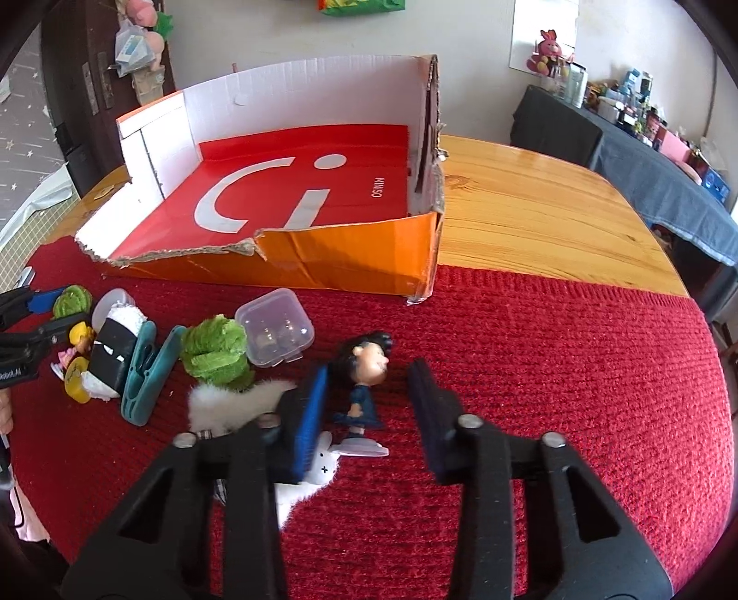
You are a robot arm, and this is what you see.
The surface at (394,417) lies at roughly 11.1 cm from the camera.
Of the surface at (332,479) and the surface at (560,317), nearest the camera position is the surface at (332,479).
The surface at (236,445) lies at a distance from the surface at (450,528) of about 8.5 cm.
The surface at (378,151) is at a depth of 26.7 cm.
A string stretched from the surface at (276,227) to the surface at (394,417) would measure 14.7 cm.
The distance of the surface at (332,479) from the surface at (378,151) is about 28.1 cm.
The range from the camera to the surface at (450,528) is 7.8 cm.
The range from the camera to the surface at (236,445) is 6.4 cm.
